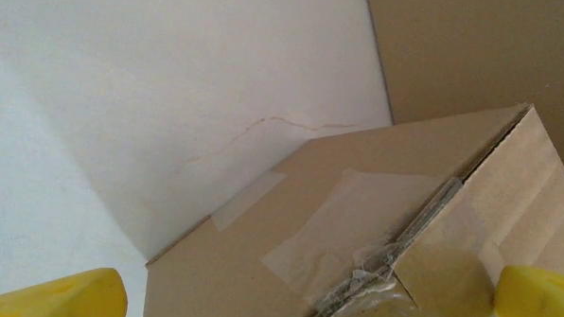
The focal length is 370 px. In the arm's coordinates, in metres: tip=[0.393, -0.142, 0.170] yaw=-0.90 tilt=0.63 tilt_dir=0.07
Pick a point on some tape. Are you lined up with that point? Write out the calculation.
Tape: pixel (378, 253)
Spot straight below the gripper: (309, 286)
Offset right in the image ≈ 0.013 m
Offset up in the image ≈ 0.010 m
Image right, in the arm's axes = (cos(yaw), sin(yaw)) = (cos(-0.90), sin(-0.90)) = (0.622, -0.783)
Image up, in the arm's axes = (-sin(yaw), cos(yaw)) = (0.783, 0.622)
Move = offset right × image right + offset up × image up = 0.013 × (0.622, -0.783) + 0.010 × (0.783, 0.622) = (0.016, -0.004) m
Goal = tip + move = (0.393, -0.142) + (0.016, -0.004) = (0.409, -0.146) m
Length of the move = √(0.016² + (-0.004)²) = 0.016 m
Lined up (within 0.02 m)? 0.016 < 0.02, so yes
